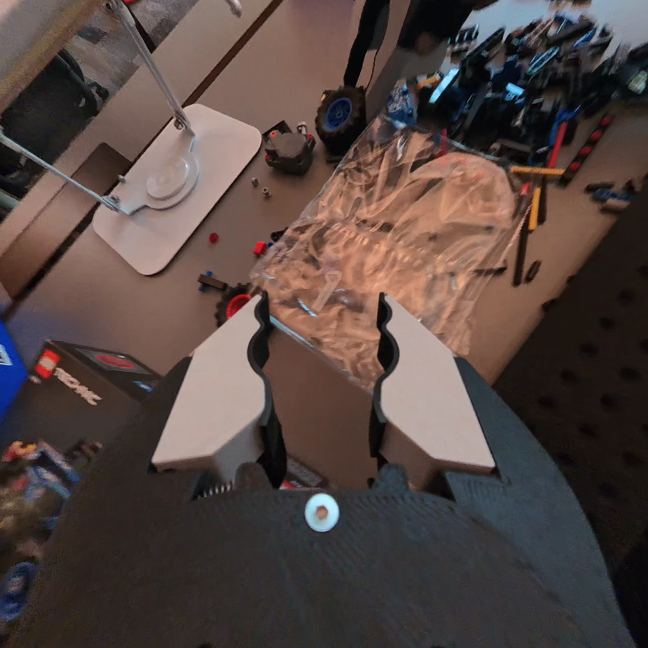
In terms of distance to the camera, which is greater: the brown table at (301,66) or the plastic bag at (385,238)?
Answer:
The brown table is the farther one.
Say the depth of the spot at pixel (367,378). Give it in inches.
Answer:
The spot at pixel (367,378) sits about 9.0 inches away.
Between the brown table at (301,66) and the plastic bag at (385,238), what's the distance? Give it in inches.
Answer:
roughly 11.2 inches
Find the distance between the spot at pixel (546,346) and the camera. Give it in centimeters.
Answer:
Looks like 18.4 centimeters.
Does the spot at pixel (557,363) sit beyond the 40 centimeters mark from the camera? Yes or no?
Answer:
no
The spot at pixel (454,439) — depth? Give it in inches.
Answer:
2.6 inches from the camera.
